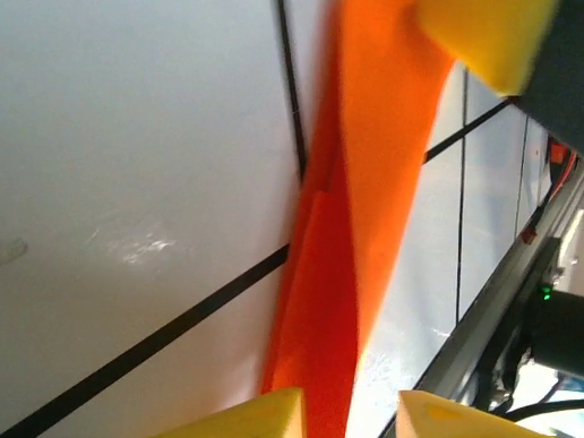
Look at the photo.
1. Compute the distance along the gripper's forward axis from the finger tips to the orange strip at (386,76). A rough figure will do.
2 inches.
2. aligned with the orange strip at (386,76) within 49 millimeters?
No.
